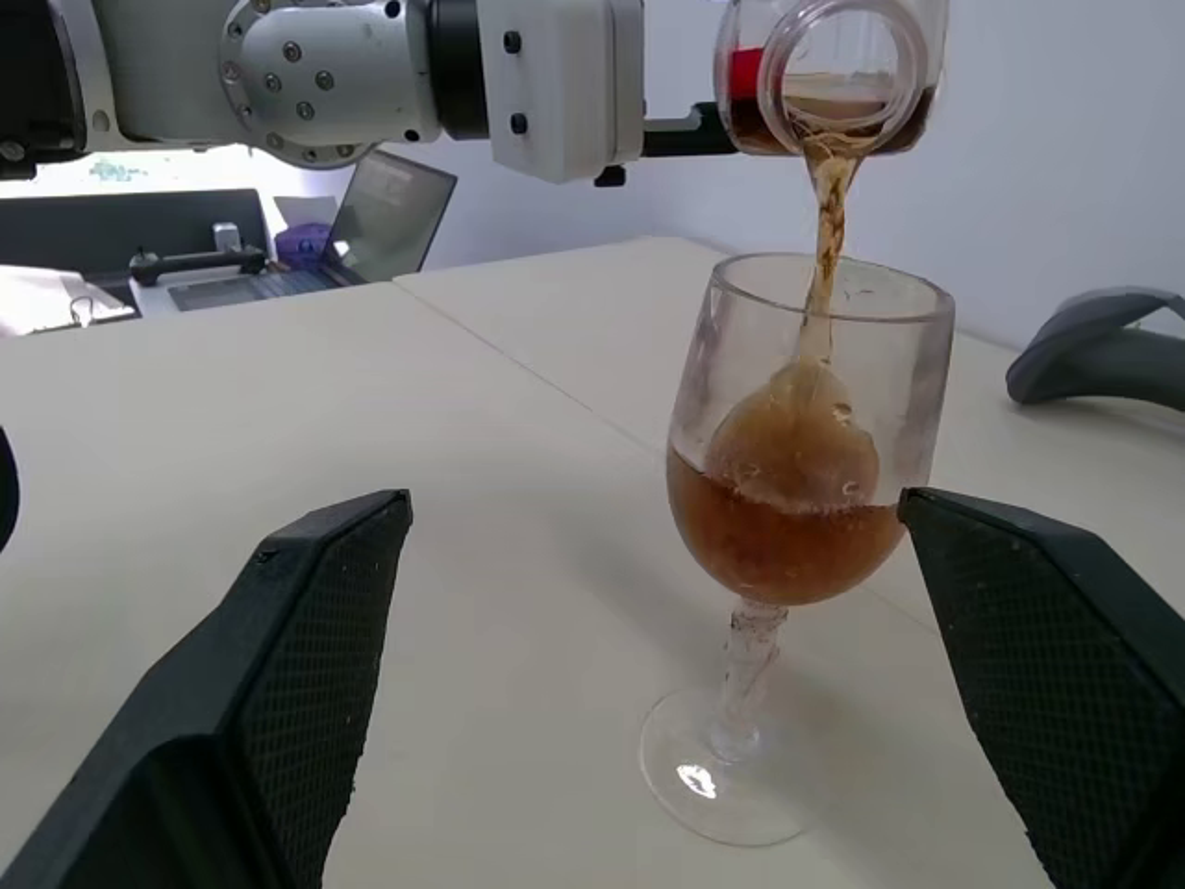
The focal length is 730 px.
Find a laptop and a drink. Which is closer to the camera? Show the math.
Laptop: at (397, 199), depth ≈ 98.4 cm
Drink: at (780, 556), depth ≈ 17.6 cm
Compare the depths: 17.6 < 98.4
Closer to the camera: drink
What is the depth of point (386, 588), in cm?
9.3
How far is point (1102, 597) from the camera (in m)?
0.068
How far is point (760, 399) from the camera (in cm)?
17.0
